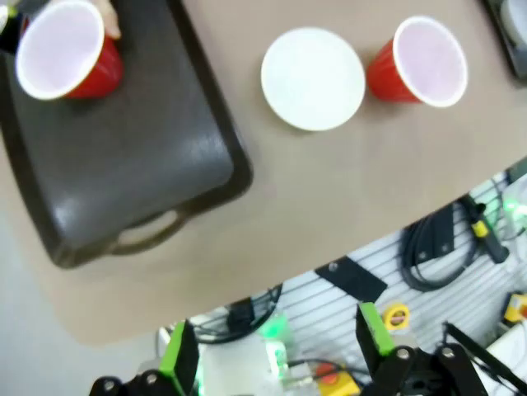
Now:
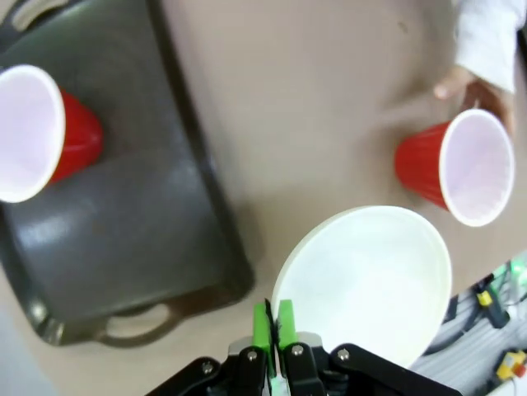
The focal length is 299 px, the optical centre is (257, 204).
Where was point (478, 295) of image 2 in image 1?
[473, 226]
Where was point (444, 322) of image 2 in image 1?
[443, 255]
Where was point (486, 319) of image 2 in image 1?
[486, 256]
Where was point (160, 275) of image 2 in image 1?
[169, 182]
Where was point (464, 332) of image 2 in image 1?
[465, 267]
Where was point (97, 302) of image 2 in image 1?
[111, 217]
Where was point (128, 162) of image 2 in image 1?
[141, 85]
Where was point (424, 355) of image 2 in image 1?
[428, 290]
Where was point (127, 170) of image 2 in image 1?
[140, 92]
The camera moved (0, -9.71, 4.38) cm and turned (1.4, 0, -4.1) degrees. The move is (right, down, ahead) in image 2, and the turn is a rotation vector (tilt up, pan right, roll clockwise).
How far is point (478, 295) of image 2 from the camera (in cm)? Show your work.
Same point in image 1: (473, 226)
Lens distortion: too large to triangulate
Depth by eye ≈ 48.1 cm
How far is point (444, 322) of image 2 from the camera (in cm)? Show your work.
Same point in image 1: (443, 255)
Lens distortion: too large to triangulate
Depth by eye ≈ 50.6 cm
